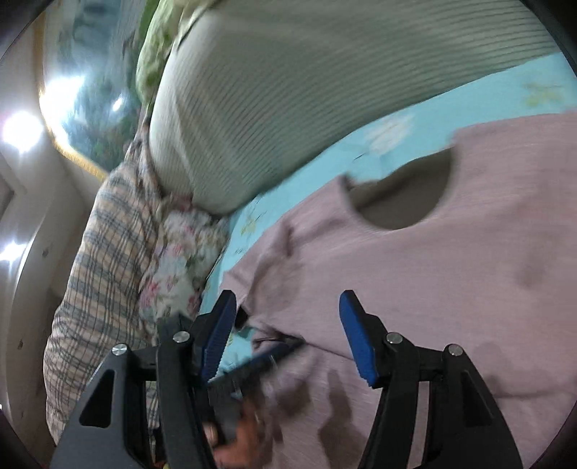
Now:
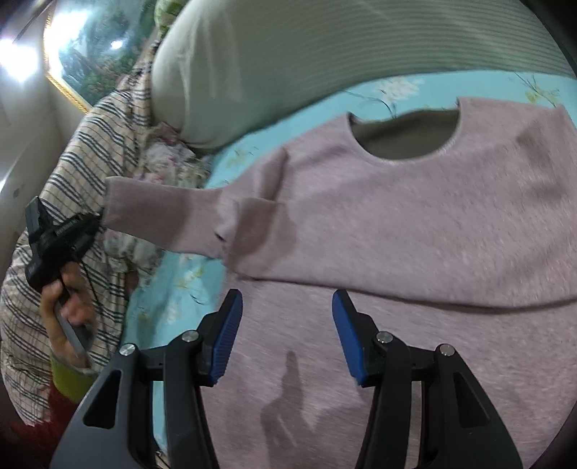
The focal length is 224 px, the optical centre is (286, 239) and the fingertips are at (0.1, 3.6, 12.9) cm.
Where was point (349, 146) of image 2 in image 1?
[347, 216]
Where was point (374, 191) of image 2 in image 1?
[374, 263]
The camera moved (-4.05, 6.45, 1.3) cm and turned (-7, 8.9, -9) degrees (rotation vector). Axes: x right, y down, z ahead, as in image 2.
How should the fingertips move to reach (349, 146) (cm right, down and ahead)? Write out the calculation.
Match in image 1: (347, 216)
Lens distortion: too large to triangulate
Depth by eye ~ 25.4 cm
Right of the camera ~ 7.8 cm
Down from the camera ~ -11.6 cm
From the fingertips = (right, down, depth) - fingertips = (7.8, -11.6, 25.4) - (0.1, 3.6, 12.9) = (7.7, -15.2, 12.5) cm
Between the fingers? no
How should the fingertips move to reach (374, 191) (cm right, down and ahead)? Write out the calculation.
Match in image 1: (374, 263)
Lens distortion: too large to triangulate
Depth by eye ~ 20.3 cm
Right of the camera ~ 8.5 cm
Down from the camera ~ -4.6 cm
From the fingertips = (right, down, depth) - fingertips = (8.5, -4.6, 20.3) - (0.1, 3.6, 12.9) = (8.4, -8.2, 7.4) cm
Between the fingers? no
